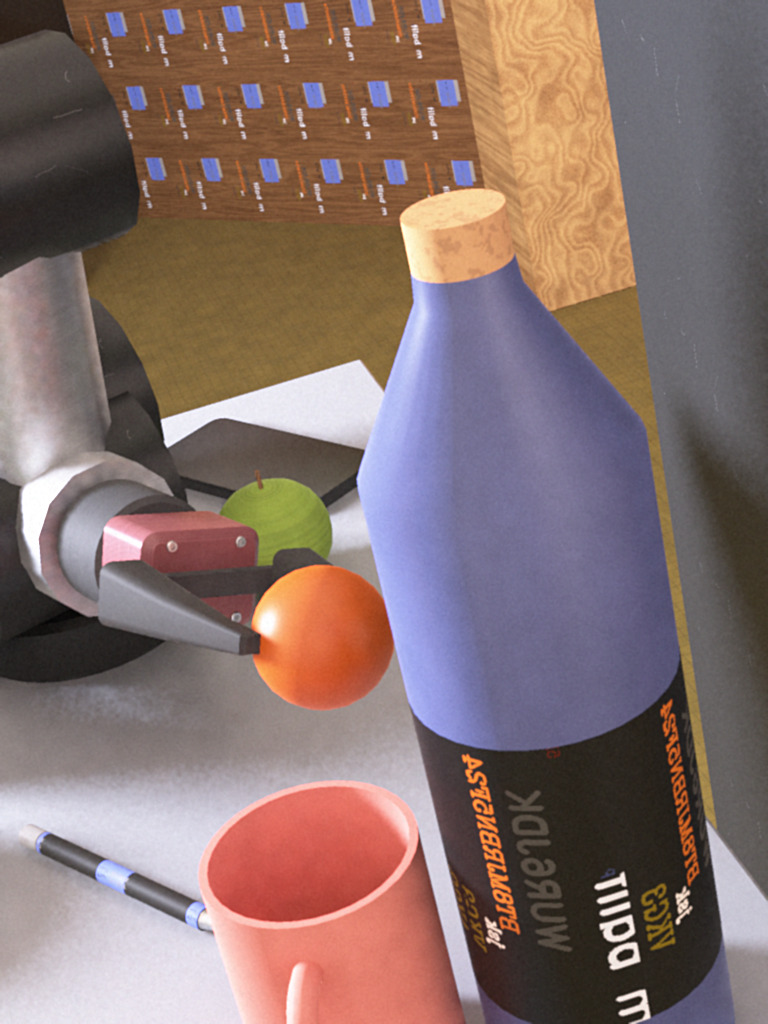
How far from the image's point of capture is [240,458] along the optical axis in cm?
111.5

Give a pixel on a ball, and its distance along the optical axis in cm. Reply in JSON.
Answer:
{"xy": [323, 637], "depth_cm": 69.4}

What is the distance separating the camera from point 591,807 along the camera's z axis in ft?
1.83

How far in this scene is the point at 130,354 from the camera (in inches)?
36.14

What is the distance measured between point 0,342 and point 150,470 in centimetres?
10.4

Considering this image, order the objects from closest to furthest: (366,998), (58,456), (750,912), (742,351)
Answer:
(366,998) → (750,912) → (58,456) → (742,351)

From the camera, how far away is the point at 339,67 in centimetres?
402.3

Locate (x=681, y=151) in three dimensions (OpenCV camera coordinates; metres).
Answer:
(0.181, -0.220, 1.118)

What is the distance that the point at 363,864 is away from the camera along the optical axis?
2.173ft

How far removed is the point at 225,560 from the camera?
0.80 metres

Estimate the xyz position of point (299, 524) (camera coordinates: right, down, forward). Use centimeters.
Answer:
(-4.4, 0.6, 94.8)

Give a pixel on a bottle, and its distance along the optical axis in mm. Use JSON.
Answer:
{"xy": [539, 647], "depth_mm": 531}

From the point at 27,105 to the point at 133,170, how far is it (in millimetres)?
55

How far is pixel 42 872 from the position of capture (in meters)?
0.81

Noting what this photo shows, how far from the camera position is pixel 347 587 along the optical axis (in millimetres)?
705

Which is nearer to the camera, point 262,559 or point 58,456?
point 58,456

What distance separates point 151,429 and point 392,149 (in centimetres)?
324.5

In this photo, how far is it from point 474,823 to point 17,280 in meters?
0.37

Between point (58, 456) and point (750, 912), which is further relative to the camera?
point (58, 456)
